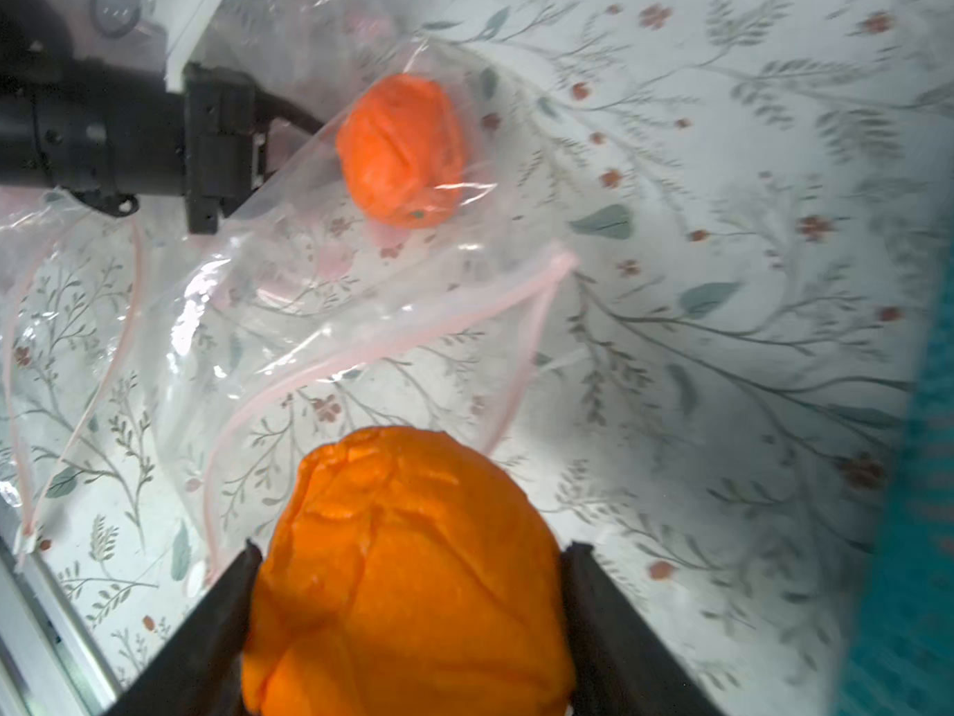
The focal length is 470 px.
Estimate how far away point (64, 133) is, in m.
0.201
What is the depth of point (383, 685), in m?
0.067
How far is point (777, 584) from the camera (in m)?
0.200
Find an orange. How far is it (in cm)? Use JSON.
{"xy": [406, 633], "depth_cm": 7.0}
